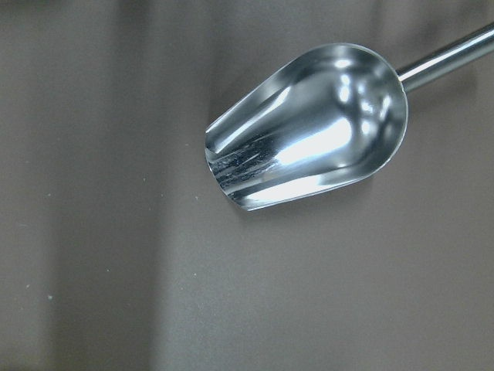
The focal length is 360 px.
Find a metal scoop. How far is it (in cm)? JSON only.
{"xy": [309, 159], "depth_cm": 26.6}
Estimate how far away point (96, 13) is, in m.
0.268
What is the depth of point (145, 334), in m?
0.293
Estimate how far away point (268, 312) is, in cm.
29.6
